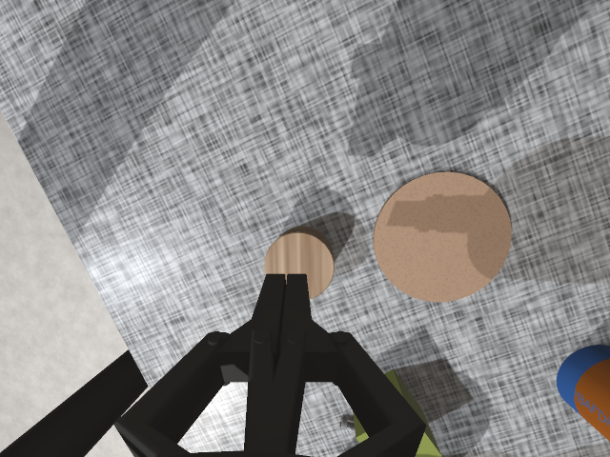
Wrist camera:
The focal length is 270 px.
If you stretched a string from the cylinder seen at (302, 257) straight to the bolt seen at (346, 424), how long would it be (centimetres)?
I get 14.6 cm.
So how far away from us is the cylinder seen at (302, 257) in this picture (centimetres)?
It's about 17.6 cm away.
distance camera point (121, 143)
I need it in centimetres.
The camera is 20.5 cm from point (121, 143).
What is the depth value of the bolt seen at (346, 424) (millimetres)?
That's 215 mm.
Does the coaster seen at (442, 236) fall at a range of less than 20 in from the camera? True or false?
True
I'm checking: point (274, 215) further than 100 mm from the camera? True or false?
True
